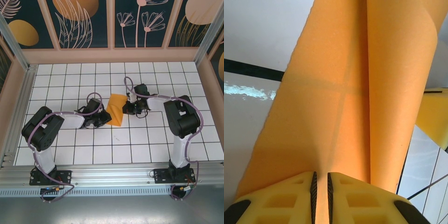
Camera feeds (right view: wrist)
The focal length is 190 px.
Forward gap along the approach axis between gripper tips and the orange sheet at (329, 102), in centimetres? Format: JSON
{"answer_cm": 1.5}

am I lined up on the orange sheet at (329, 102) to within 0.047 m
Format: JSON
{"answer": true}

